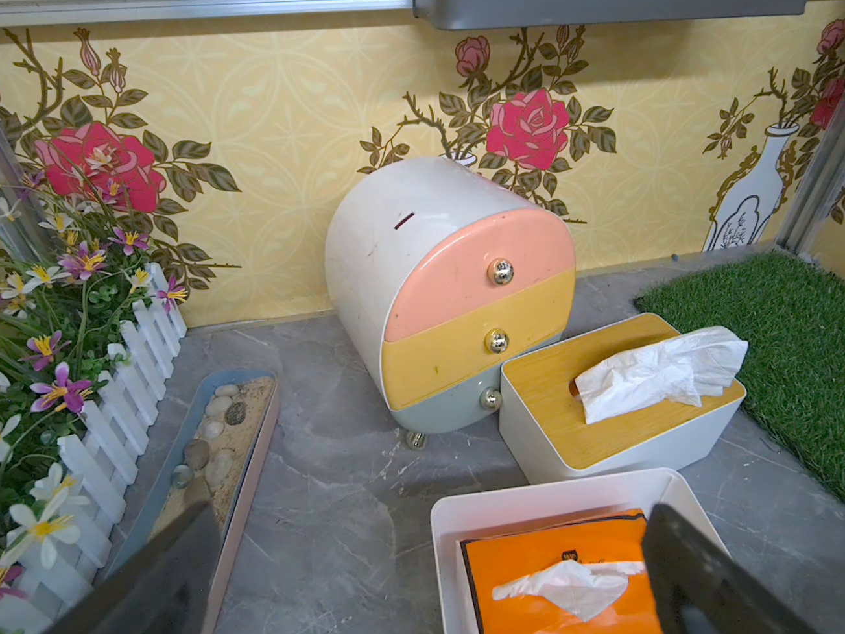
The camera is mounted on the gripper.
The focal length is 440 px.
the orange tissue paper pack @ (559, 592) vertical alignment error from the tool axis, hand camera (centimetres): 22.2 down
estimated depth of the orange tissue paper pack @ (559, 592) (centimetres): 29.5
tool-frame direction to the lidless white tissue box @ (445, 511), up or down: down
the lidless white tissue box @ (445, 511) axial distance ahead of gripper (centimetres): 16.6
